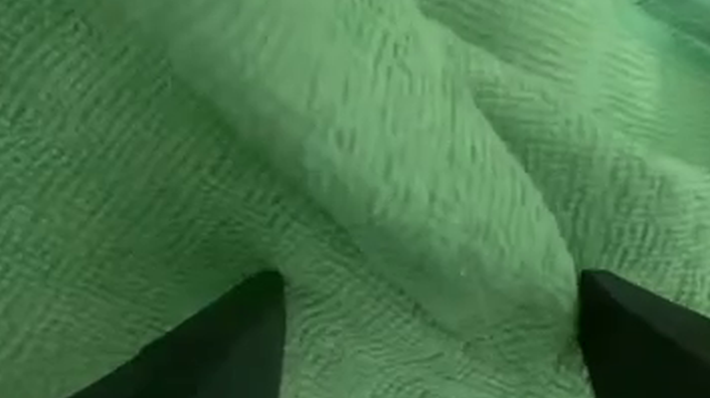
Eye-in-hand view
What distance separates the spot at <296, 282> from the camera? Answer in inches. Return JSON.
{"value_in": 4.1}

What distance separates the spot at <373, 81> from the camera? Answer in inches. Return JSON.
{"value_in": 3.6}

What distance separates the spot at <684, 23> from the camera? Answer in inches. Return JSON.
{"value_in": 5.3}

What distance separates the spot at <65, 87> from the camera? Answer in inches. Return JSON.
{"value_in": 3.6}

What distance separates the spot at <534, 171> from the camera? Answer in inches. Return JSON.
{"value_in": 4.3}

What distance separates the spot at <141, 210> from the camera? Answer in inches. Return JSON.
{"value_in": 3.9}

